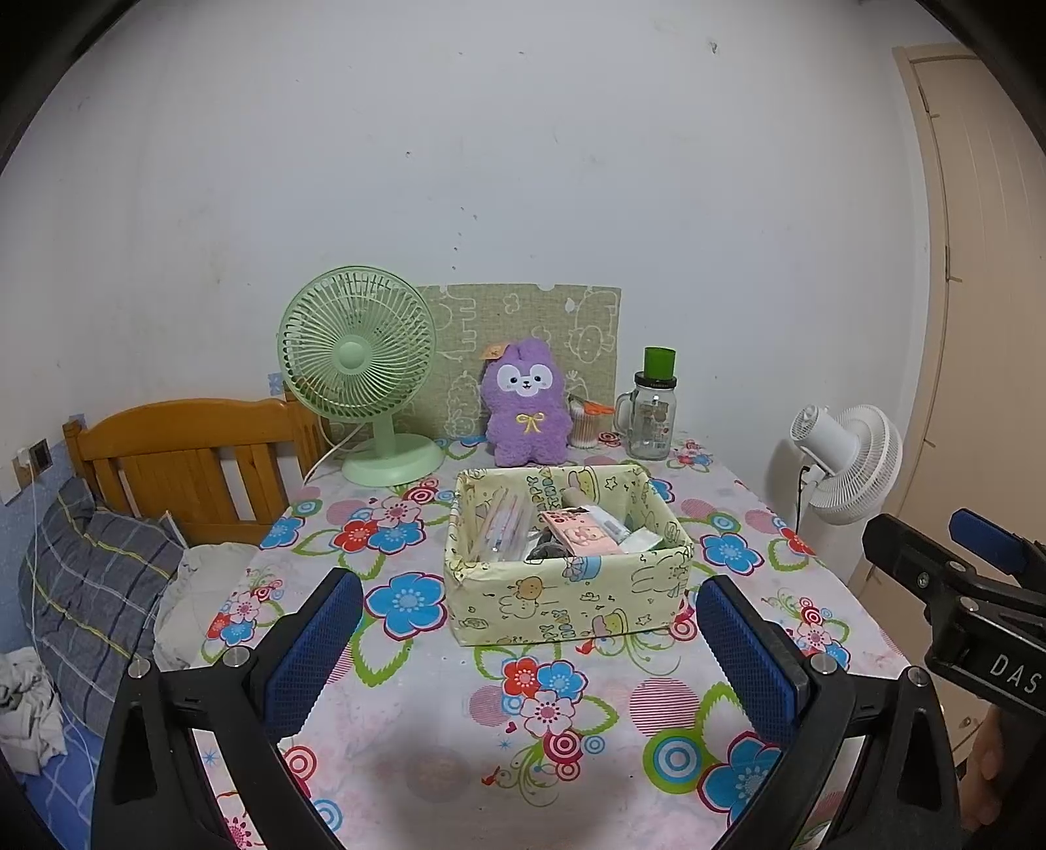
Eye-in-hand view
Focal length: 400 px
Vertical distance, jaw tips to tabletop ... 201mm.
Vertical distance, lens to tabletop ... 287mm.
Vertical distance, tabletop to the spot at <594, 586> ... 73mm.
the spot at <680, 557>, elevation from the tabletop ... 92mm.
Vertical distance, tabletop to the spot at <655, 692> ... 0mm.
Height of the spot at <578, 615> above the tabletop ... 41mm.
